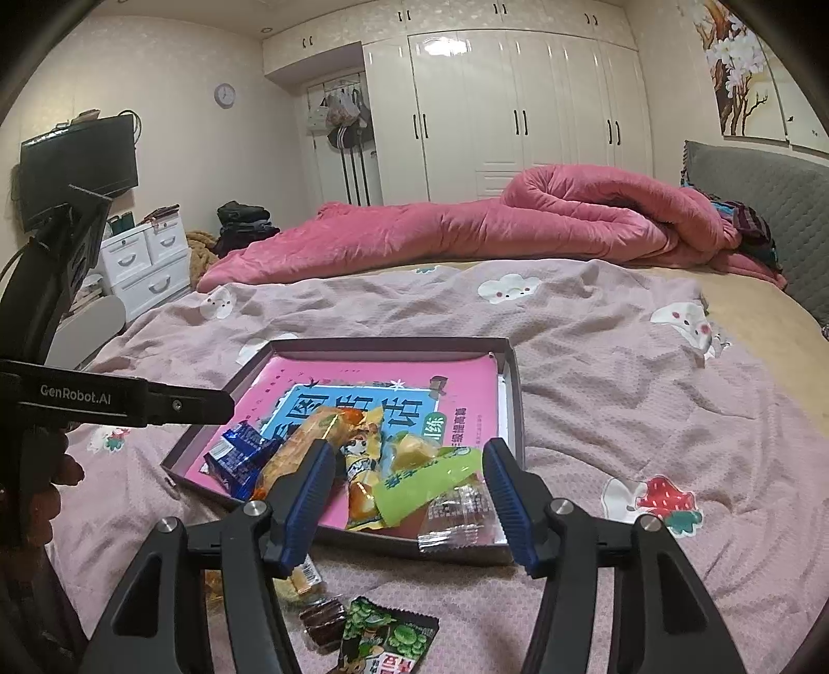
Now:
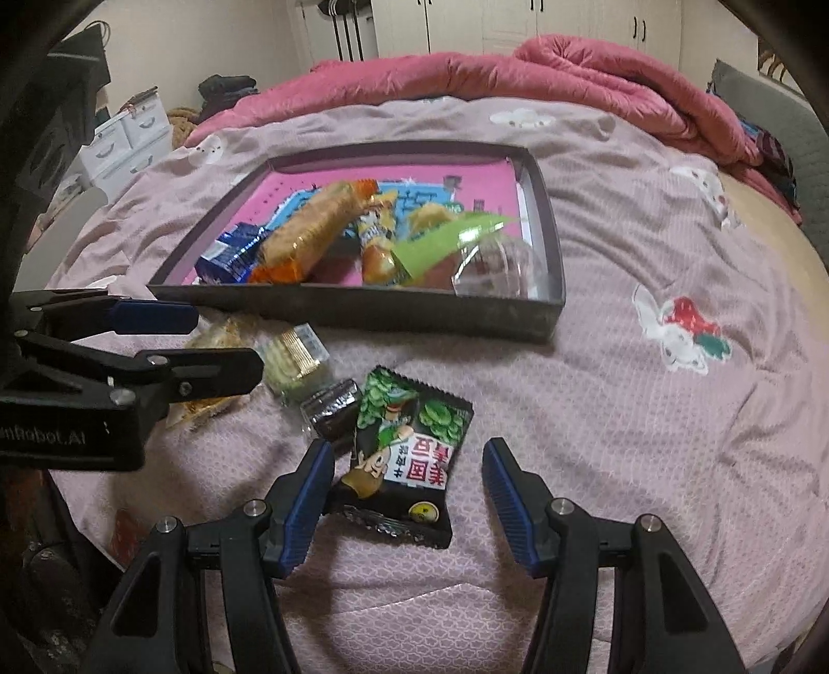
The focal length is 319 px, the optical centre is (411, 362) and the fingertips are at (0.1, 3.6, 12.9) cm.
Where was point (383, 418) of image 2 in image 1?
[362, 635]
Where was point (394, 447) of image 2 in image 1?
[368, 660]
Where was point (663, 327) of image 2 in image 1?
[633, 512]
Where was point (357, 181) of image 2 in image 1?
[345, 404]
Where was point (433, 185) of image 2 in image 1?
[420, 390]
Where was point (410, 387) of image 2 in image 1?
[385, 614]
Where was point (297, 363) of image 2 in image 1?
[295, 583]
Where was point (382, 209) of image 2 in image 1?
[368, 435]
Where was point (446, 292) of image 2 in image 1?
[415, 541]
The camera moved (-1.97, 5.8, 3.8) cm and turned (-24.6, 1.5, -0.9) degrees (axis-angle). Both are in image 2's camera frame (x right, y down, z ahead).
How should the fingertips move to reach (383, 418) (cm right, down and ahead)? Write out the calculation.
In image 1: (362, 635)
Lens distortion: too large to triangulate
Depth by eye ≈ 13.0 cm
Right of the camera = (x - centre x) × depth / focal length = (383 - 411) × 13.0 / 319 = -1.1 cm
Down from the camera = (y - centre y) × depth / focal length = (418 - 362) × 13.0 / 319 = 2.3 cm
From the fingertips = (right, down, depth) - fingertips = (-1.1, 2.3, 13.0) - (0.1, 3.6, 12.9) = (-1.2, -1.3, 0.1) cm
Between the fingers? maybe
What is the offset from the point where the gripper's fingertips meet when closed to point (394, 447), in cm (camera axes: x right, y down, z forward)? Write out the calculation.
In image 1: (368, 660)
Lens distortion: too large to triangulate
Depth by eye ≈ 11.6 cm
Right of the camera = (x - centre x) × depth / focal length = (394 - 411) × 11.6 / 319 = -0.6 cm
Down from the camera = (y - centre y) × depth / focal length = (447 - 362) × 11.6 / 319 = 3.1 cm
From the fingertips = (right, down, depth) - fingertips = (-0.6, 3.1, 11.6) - (0.1, 3.6, 12.9) = (-0.7, -0.5, -1.3) cm
Between the fingers? yes
